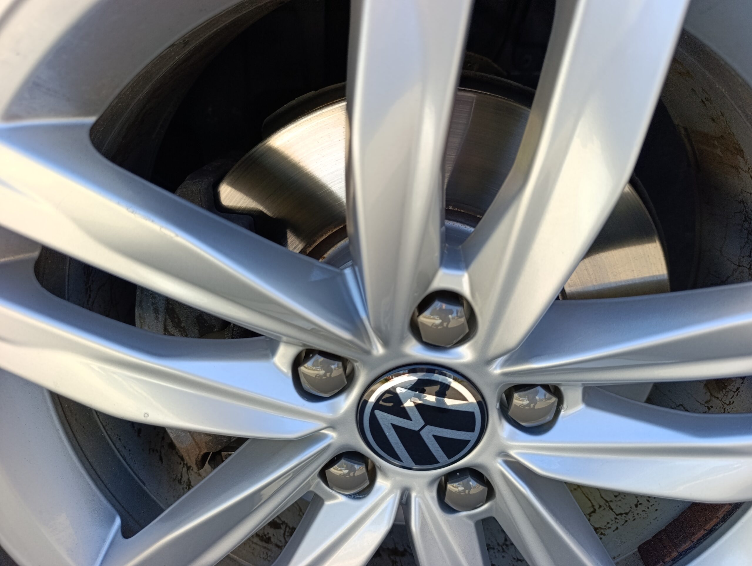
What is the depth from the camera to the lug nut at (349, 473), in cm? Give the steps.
Edge pixels: (324, 472), (368, 472)
Actual size across the line of sight ≈ 2.4 cm
Apparent size = 368 - 324 = 44 px
Focal length ≈ 500 px
Depth = focal length · actual size / apparent size = 500 · 2.4 / 44 = 27.3 cm
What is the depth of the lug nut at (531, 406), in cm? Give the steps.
Edge pixels: (504, 398), (558, 398)
Actual size across the line of sight ≈ 2.7 cm
Apparent size = 558 - 504 = 54 px
Depth = focal length · actual size / apparent size = 500 · 2.7 / 54 = 25.0 cm
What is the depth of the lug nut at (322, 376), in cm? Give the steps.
Edge pixels: (298, 373), (347, 373)
Actual size across the line of sight ≈ 2.5 cm
Apparent size = 347 - 298 = 49 px
Depth = focal length · actual size / apparent size = 500 · 2.5 / 49 = 25.5 cm
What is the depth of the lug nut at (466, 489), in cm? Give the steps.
Edge pixels: (444, 489), (488, 489)
Actual size across the line of sight ≈ 2.4 cm
Apparent size = 488 - 444 = 44 px
Depth = focal length · actual size / apparent size = 500 · 2.4 / 44 = 27.3 cm
